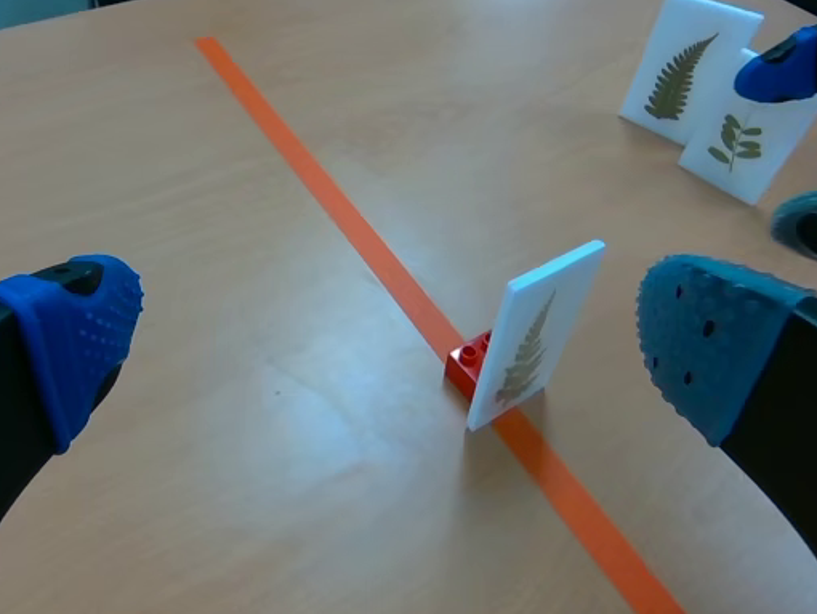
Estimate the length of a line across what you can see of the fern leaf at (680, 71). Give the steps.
True size ≈ 5.9 cm
Edge pixels: (660, 117), (692, 44)
Size in the image = sqrt((692 - 660)^2 + (117 - 44)^2) = 80 px
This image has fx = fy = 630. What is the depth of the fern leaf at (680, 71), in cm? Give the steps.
Distance from the camera = focal length * true size / size in the image = 630 * 5.9 / 80 = 46.5 cm
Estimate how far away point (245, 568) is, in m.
0.286
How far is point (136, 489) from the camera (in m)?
0.306
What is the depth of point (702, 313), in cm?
9.4
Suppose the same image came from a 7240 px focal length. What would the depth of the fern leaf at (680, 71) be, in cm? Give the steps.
Distance from the camera = focal length * true size / size in the image = 7240 * 5.9 / 80 = 534.0 cm
